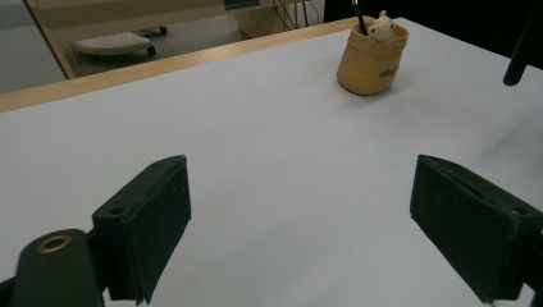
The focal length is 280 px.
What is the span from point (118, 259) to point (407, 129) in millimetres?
342

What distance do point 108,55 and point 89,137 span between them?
1.784m

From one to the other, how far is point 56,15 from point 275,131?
1287mm

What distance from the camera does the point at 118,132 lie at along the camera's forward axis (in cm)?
31.6

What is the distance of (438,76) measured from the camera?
43.6 cm

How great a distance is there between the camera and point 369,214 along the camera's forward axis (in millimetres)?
246

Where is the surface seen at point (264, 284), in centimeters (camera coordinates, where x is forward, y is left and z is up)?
(19.9, 0.5, -9.5)

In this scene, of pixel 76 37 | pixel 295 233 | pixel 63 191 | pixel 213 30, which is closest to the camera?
pixel 295 233

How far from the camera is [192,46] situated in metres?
1.865

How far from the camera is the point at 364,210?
0.815 ft

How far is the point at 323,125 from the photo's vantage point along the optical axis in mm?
336

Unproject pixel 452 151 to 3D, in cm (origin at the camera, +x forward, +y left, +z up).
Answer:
(30.8, -20.4, 0.1)

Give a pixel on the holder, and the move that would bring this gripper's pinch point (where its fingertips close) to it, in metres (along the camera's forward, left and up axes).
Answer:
(372, 58), offset (0.238, -0.118, 0.127)

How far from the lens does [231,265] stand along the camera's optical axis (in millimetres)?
209

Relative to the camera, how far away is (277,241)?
0.225m

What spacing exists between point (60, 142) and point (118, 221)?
31.2 centimetres

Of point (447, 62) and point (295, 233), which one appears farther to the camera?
point (447, 62)

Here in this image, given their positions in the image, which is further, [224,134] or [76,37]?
[76,37]
